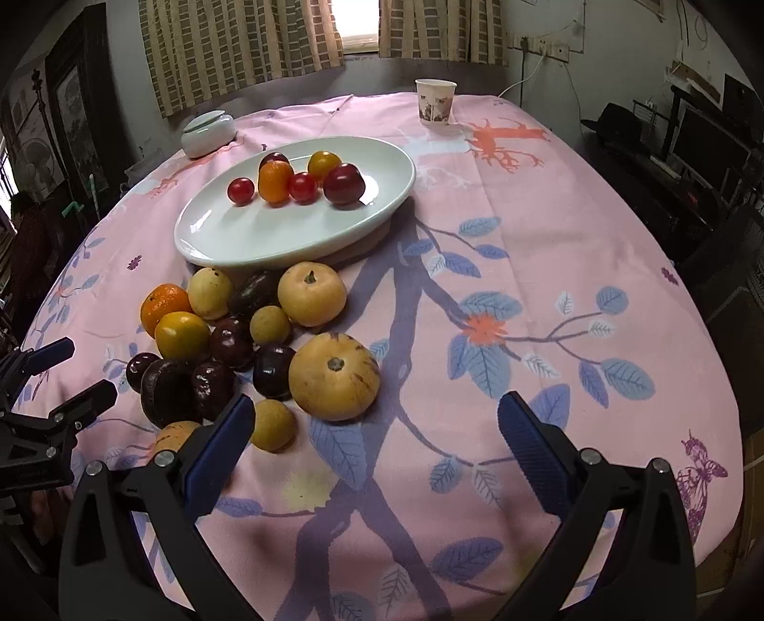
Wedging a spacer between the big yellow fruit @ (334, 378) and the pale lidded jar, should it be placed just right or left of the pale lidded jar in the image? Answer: right
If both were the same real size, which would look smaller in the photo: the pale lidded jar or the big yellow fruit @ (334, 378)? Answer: the pale lidded jar
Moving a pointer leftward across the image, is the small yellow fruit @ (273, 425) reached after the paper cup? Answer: yes
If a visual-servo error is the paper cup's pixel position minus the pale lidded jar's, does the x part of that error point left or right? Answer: right
